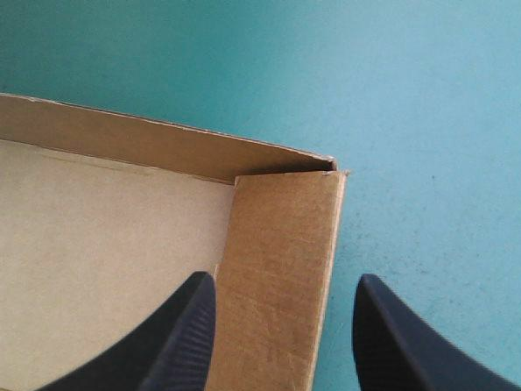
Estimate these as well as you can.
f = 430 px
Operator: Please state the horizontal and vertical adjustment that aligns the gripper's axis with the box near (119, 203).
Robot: 11.8 cm left, 4.8 cm down
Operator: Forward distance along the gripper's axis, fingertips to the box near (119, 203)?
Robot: 18.9 cm
